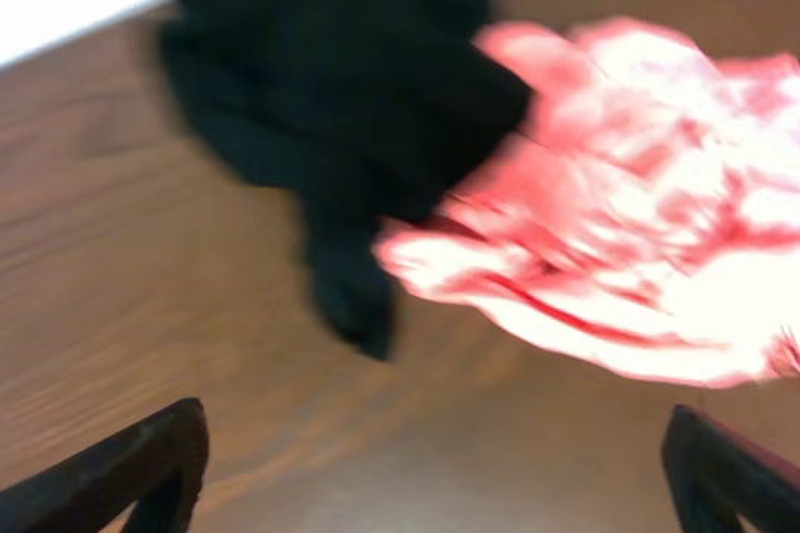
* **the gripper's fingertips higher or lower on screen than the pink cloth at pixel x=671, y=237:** lower
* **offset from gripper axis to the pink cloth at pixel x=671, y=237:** 0.13 metres to the right / 0.03 metres down
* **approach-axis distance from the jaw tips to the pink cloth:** 0.18 metres
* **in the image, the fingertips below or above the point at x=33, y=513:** above
